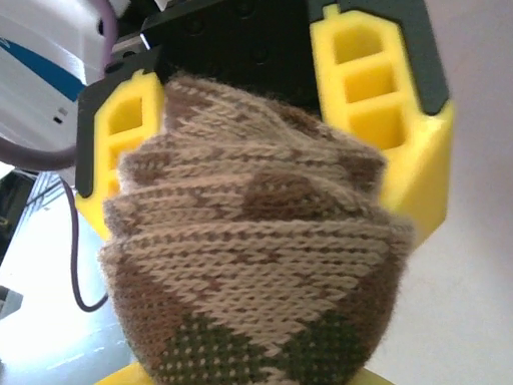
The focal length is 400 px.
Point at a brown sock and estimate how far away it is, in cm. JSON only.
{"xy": [254, 256], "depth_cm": 5.6}
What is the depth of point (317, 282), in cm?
5.7
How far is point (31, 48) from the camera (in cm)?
23.8
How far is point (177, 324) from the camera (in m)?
0.057
